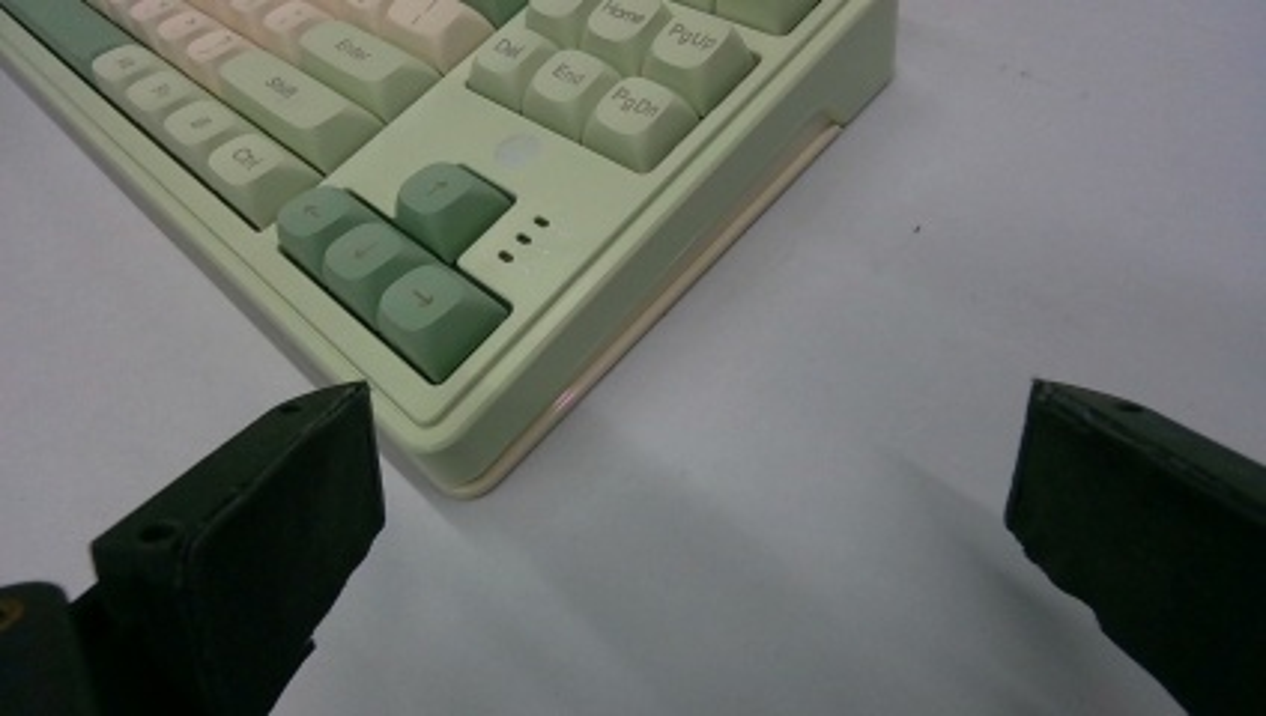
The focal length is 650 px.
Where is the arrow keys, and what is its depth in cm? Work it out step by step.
Position in the image: (389, 261)
Opposite edges: (339, 297), (400, 236)
Span in pixels = √((400 − 339)² + (297 − 236)²) = 86 px
Real span ≈ 1.6 cm
Depth = focal length × real span ÷ span in pixels = 650 × 1.6 ÷ 86 = 12.1 cm
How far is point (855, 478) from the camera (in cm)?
11.6
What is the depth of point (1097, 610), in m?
0.073
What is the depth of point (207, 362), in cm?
15.0
